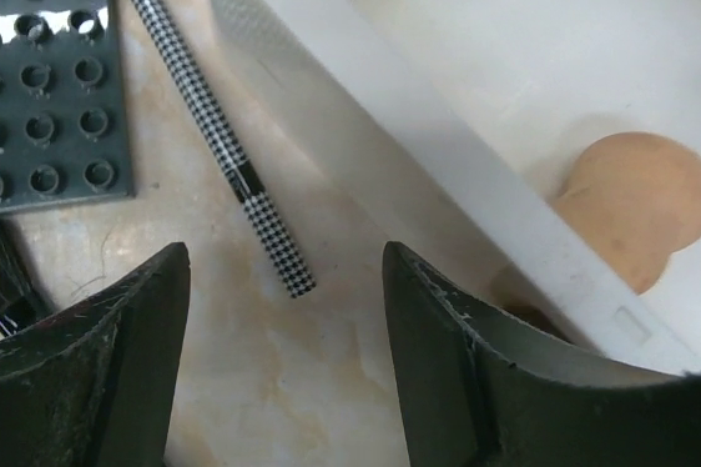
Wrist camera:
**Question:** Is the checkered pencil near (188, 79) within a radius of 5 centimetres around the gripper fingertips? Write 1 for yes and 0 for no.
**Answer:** 0

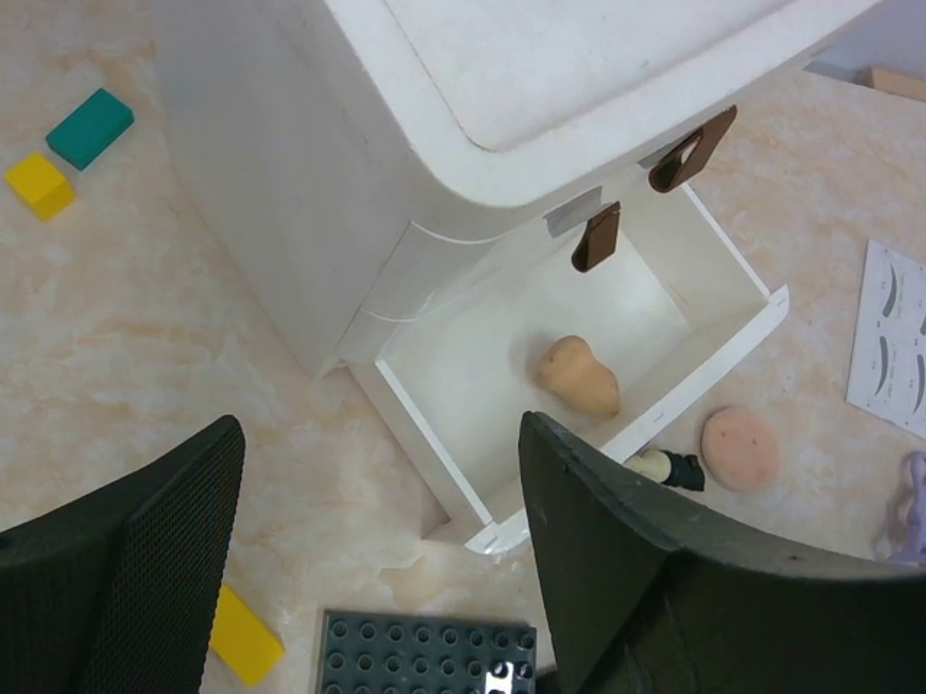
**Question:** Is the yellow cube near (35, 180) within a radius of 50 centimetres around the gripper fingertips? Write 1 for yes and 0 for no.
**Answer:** 1

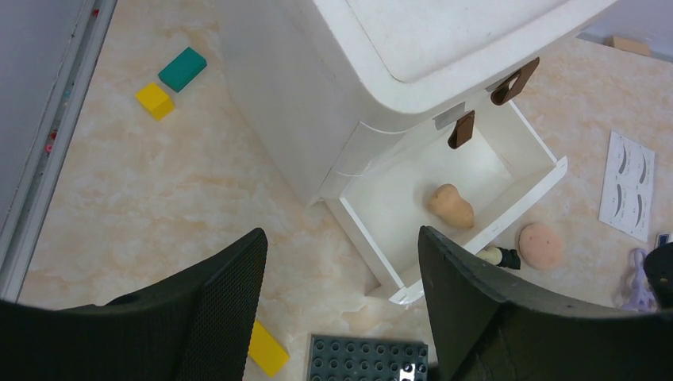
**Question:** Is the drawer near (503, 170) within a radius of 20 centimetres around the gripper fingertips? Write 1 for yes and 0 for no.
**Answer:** 0

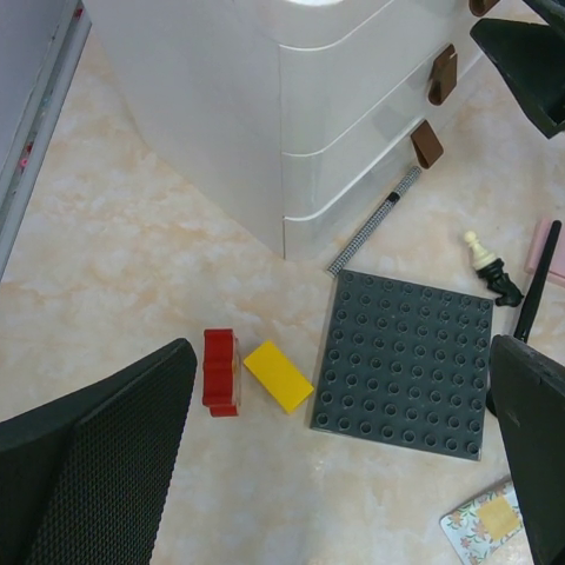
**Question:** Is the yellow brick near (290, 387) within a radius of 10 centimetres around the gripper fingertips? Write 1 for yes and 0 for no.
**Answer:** 0

